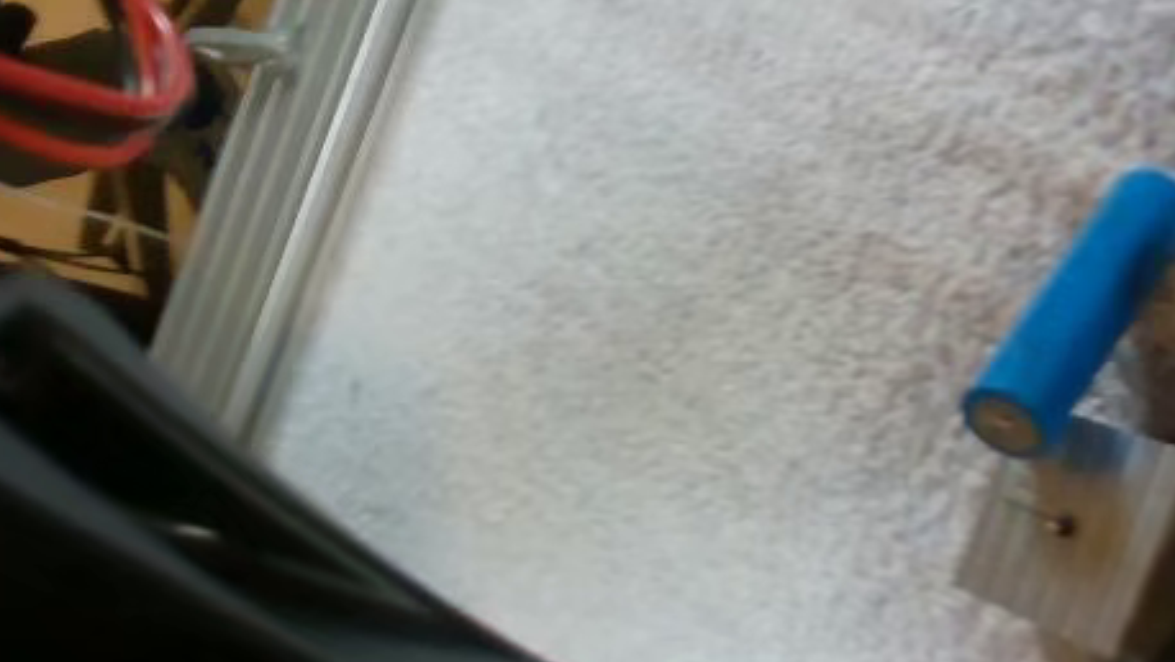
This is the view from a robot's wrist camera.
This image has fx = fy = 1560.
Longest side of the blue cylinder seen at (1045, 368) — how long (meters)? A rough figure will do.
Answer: ~0.06 m
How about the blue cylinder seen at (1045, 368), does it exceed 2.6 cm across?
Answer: no
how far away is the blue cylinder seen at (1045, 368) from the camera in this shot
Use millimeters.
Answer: ~272 mm
